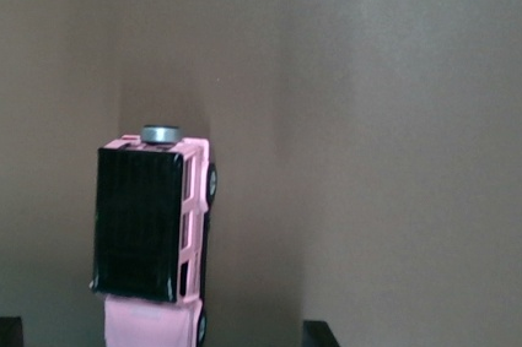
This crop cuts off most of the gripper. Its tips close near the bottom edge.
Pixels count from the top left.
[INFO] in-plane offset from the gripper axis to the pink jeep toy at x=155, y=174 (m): 0.007 left, 0.047 up
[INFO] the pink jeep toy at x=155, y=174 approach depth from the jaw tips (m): 0.051
